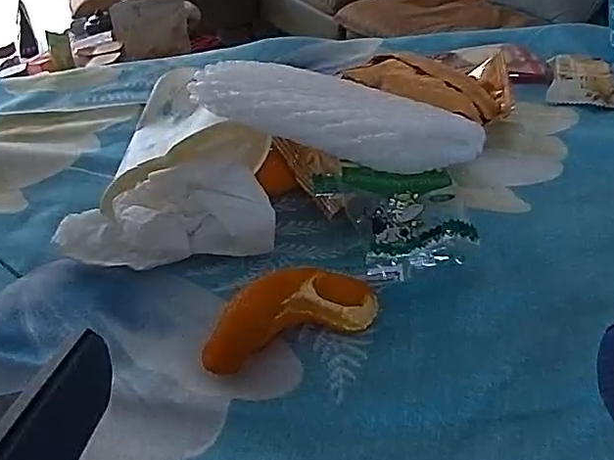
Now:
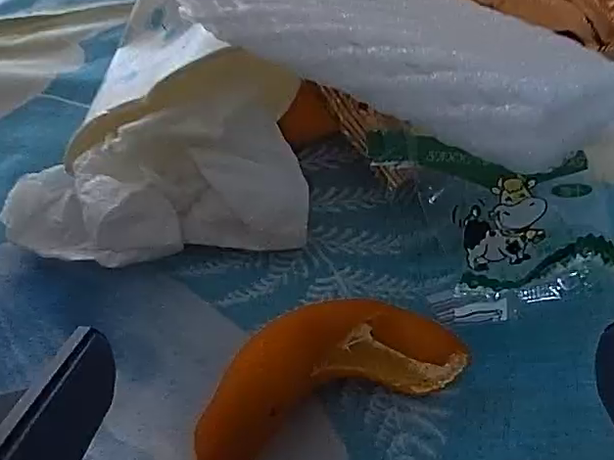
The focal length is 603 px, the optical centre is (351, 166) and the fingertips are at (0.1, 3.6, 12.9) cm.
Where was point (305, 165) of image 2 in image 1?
[273, 205]
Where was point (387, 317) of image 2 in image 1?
[324, 278]
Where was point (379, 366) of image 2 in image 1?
[322, 312]
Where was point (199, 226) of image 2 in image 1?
[201, 241]
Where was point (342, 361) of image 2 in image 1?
[297, 307]
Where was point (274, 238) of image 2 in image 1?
[252, 248]
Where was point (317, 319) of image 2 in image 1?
[281, 278]
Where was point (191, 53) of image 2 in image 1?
[196, 126]
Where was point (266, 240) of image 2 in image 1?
[247, 249]
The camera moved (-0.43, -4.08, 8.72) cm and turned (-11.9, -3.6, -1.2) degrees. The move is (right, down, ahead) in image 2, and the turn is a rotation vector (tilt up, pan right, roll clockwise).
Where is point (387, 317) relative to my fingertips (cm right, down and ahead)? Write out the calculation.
Same point in image 1: (324, 278)
Lens distortion: small
With the camera's turn undone = (324, 278) rotated by (11.9, 3.6, 1.2) degrees = (361, 151)
Parallax in y = 151 − 317 = -166 px
Pixels from centre = 151 − 166 = -15 px
Depth = (focal length × move down − pixels from centre × move ahead) / parallax = (603 × (-4.08) − (-15) × 8.72) / (-166) = (-2460.24 − (-130.8)) / (-166) = -2329.44 / (-166) = 14.0 cm
Right of the camera = (x − centre x) × depth / focal length = (387 − 351) × 14.0 / 603 = 0.8 cm
Down from the camera = (y − centre y) × depth / focal length = (317 − 166) × 14.0 / 603 = 3.5 cm
Offset = (right, down, depth) − fingertips = (0.8, 3.5, 14.0) − (0.1, 3.6, 12.9) = (0.7, -0.1, 1.1) cm
Is that point where the fingertips would close? maybe
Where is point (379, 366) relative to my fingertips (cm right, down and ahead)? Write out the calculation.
Same point in image 1: (322, 312)
Lens distortion: small
With the camera's turn undone = (322, 312) rotated by (11.9, 3.6, 1.2) degrees = (359, 184)
Parallax in y = 184 − 366 = -182 px
Pixels from centre = 184 − 166 = 18 px
Depth = (focal length × move down − pixels from centre × move ahead) / parallax = (603 × (-4.08) − 18 × 8.72) / (-182) = (-2460.24 − 156.96) / (-182) = -2617.2 / (-182) = 14.4 cm
Right of the camera ≈ 0.7 cm
Down from the camera ≈ 5.0 cm
Offset = (right, down, depth) − fingertips = (0.7, 5.0, 14.4) − (0.1, 3.6, 12.9) = (0.6, 1.4, 1.5) cm
Is that point where the fingertips would close? maybe
